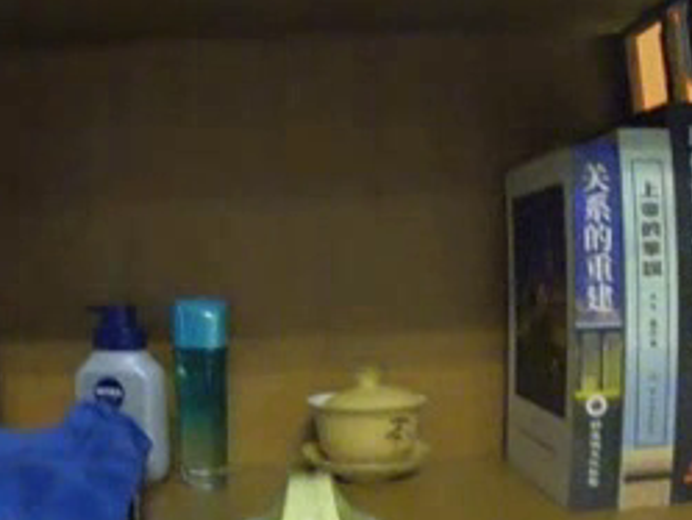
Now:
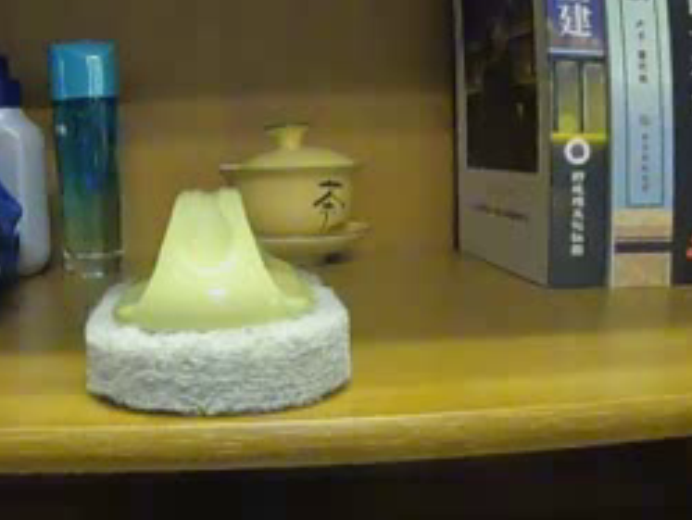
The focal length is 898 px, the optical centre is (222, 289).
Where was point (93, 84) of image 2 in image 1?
[209, 337]
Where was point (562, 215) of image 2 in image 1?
[582, 455]
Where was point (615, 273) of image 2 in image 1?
[623, 498]
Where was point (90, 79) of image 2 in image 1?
[206, 332]
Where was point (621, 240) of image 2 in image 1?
[629, 472]
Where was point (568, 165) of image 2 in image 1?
[588, 416]
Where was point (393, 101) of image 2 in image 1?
[455, 339]
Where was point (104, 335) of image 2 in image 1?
out of view
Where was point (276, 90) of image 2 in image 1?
[357, 331]
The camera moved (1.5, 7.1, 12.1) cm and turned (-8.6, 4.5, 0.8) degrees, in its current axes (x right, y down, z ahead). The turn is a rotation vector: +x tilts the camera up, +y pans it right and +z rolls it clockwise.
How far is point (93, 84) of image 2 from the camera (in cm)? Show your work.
Match in image 1: (209, 337)
Lens distortion: too large to triangulate
Depth by eye ≈ 49.8 cm
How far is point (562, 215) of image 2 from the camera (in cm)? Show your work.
Match in image 1: (582, 455)
Lens distortion: too large to triangulate
Depth by eye ≈ 40.3 cm
